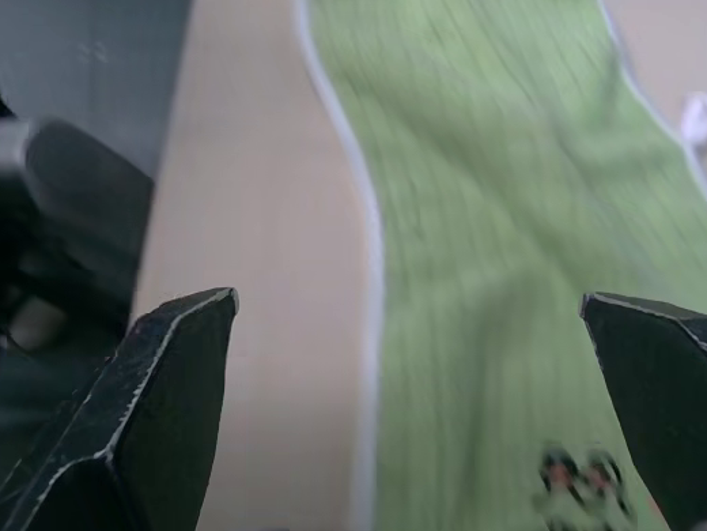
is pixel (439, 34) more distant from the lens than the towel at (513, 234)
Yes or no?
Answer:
Yes
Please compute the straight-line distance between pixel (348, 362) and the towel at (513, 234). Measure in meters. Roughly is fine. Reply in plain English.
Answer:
Just about 0.09 m.
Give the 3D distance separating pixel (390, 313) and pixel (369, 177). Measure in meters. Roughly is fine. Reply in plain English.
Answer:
That's roughly 0.07 m.
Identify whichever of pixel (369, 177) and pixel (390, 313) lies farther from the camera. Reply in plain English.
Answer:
Pixel (369, 177) is further.
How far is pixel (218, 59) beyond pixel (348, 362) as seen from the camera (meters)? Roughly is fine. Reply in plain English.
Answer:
Pixel (218, 59) is farther by 0.08 m.
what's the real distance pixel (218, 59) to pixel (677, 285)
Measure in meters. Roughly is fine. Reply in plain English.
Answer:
roughly 0.25 m
